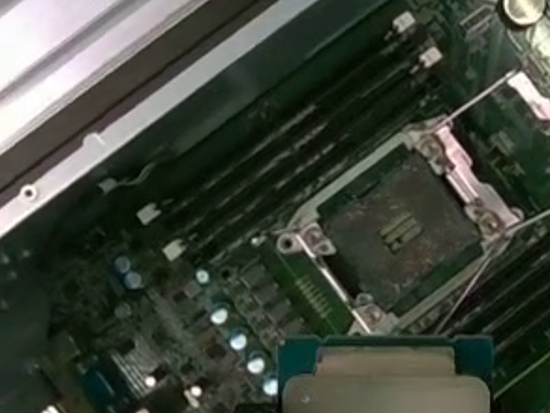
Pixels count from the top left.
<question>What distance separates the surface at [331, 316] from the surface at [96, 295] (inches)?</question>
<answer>Approx. 4.4 in.</answer>
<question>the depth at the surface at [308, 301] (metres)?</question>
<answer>Approx. 0.360 m.</answer>
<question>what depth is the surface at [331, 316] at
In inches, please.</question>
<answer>Approx. 14.1 in.</answer>
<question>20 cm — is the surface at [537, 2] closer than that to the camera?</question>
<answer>No.</answer>
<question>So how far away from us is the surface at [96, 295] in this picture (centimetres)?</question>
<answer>Approx. 36.9 cm.</answer>
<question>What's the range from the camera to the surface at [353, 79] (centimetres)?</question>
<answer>Approx. 35.3 cm.</answer>
